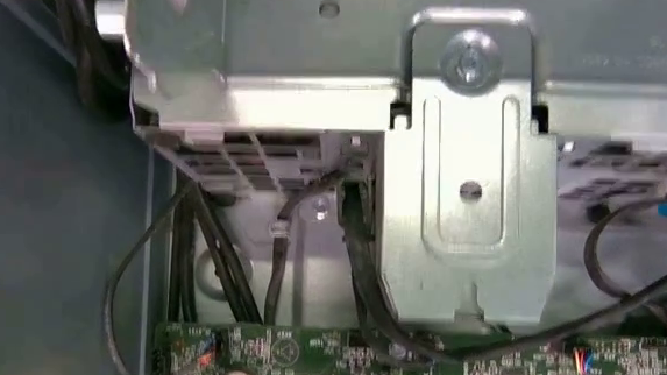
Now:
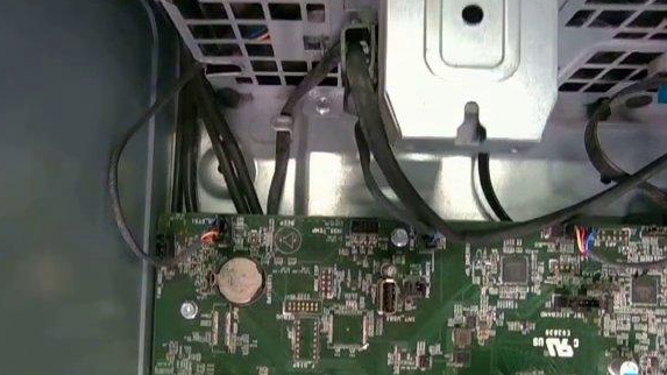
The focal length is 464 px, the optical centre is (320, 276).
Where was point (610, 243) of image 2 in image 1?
[609, 356]
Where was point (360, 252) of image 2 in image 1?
[357, 364]
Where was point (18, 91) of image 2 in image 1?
[9, 283]
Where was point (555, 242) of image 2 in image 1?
[554, 355]
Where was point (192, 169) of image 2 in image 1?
[189, 271]
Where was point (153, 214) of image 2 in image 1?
[149, 326]
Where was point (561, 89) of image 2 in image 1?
[561, 197]
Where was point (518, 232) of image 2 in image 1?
[516, 347]
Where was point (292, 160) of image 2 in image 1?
[290, 262]
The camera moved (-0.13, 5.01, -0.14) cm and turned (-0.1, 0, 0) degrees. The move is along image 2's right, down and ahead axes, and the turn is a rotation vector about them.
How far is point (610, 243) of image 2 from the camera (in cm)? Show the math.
Match in image 1: (609, 356)
Lens distortion: small
Without the rotation = (609, 356) rotated by (0.1, 0, 0) degrees = (609, 355)
Parallax in y = 355 - 243 = 112 px
Pixels from centre = 355 - 276 = 79 px
Depth = (focal length × move down - pixels from centre × move ahead) / parallax = (464 × 5.01 - 79 × (-0.14)) / 112 = (2324.64 - (-11.06)) / 112 = 2335.7 / 112 = 20.9 cm
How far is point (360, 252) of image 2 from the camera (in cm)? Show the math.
Match in image 1: (357, 364)
Lens distortion: small
Without the rotation = (357, 364) rotated by (0.1, 0, 0) degrees = (357, 363)
Parallax in y = 363 - 252 = 111 px
Pixels from centre = 363 - 276 = 87 px
Depth = (focal length × move down - pixels from centre × move ahead) / parallax = (464 × 5.01 - 87 × (-0.14)) / 111 = (2324.64 - (-12.18)) / 111 = 2336.82 / 111 = 21.1 cm
